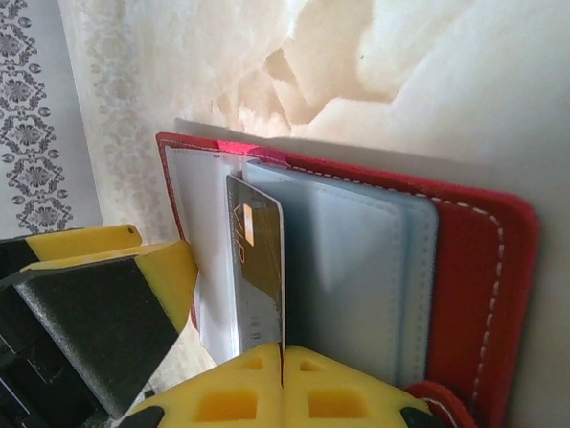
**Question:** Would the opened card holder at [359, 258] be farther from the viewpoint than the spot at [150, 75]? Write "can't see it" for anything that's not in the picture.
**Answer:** No.

